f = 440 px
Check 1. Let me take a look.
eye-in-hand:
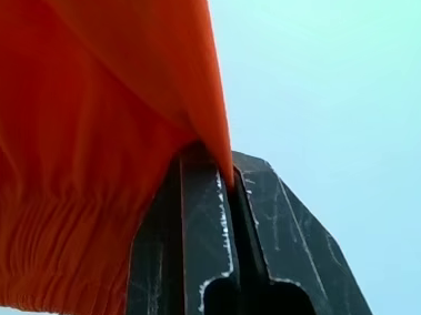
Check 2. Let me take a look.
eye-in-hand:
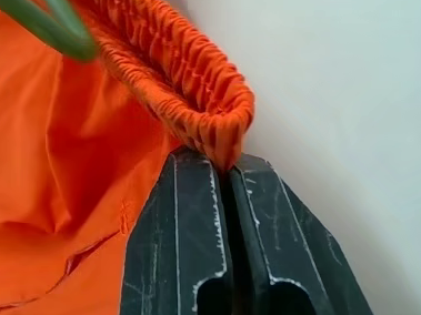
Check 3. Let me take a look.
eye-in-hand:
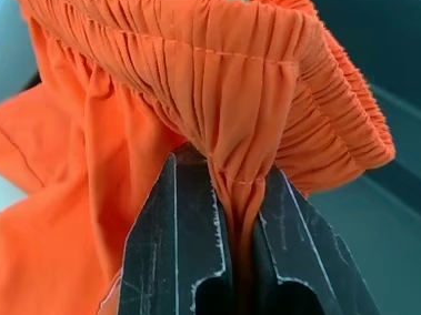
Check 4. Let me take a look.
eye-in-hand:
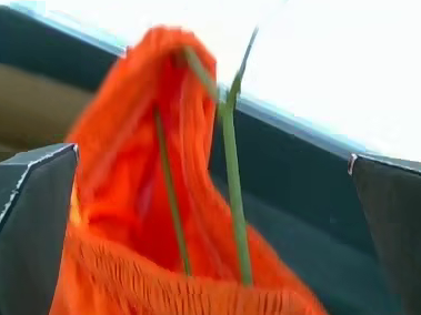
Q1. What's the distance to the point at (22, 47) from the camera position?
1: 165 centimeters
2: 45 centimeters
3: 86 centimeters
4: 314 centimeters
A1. 3

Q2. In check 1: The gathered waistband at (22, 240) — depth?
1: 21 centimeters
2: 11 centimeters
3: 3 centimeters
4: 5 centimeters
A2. 2

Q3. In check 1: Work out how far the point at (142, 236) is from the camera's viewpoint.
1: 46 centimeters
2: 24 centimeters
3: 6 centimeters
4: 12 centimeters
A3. 3

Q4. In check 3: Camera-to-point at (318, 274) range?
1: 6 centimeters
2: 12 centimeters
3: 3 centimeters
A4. 1

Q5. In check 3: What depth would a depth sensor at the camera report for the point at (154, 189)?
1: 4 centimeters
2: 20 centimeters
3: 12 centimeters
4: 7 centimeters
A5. 4

